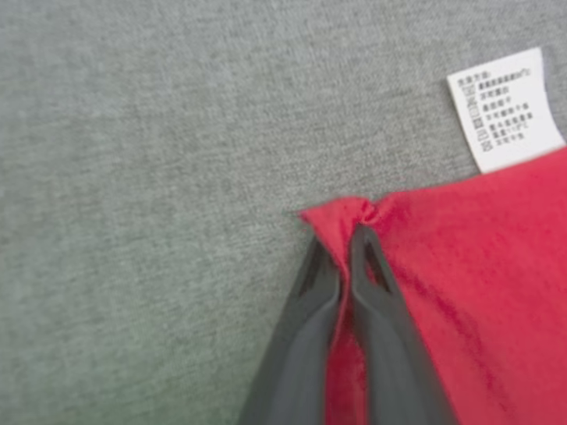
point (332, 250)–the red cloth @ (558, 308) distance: 5.9 centimetres
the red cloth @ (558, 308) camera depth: 8.4 centimetres
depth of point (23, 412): 9.2 centimetres
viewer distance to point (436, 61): 9.7 centimetres
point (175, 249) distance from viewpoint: 9.4 centimetres
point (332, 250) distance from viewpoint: 8.8 centimetres
